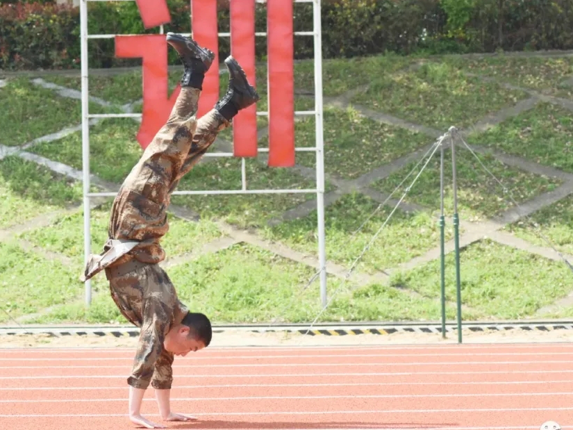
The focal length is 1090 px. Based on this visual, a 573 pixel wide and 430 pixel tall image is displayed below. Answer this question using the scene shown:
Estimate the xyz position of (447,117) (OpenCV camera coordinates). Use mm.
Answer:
(2597, -1567, 17573)

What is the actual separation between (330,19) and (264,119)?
3066 millimetres

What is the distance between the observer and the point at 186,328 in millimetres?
6364

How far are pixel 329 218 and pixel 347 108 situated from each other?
336 cm

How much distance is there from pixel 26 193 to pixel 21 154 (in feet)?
3.99

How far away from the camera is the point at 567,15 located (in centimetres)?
1952

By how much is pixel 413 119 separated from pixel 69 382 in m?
10.3

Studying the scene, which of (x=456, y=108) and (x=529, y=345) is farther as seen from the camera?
(x=456, y=108)

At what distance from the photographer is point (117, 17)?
1920cm

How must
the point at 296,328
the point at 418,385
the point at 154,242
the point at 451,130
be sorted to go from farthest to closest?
the point at 296,328 → the point at 451,130 → the point at 418,385 → the point at 154,242

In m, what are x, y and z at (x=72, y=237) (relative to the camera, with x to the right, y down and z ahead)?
(-2.89, 0.30, 14.80)

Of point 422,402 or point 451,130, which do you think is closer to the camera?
point 422,402

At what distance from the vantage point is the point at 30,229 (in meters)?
15.0

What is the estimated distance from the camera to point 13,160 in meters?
16.8

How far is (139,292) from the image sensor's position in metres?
6.36

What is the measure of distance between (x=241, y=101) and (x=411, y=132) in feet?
35.1

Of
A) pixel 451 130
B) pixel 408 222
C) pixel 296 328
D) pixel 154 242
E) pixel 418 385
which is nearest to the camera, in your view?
pixel 154 242

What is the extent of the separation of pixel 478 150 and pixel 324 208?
2.76 metres

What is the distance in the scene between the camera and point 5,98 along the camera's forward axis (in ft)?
61.0

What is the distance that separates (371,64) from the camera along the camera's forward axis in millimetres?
19104

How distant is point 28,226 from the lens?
15139 mm

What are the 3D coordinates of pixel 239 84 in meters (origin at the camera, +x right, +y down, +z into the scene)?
(-0.29, -0.81, 6.80)

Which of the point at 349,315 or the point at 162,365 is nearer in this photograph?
the point at 162,365
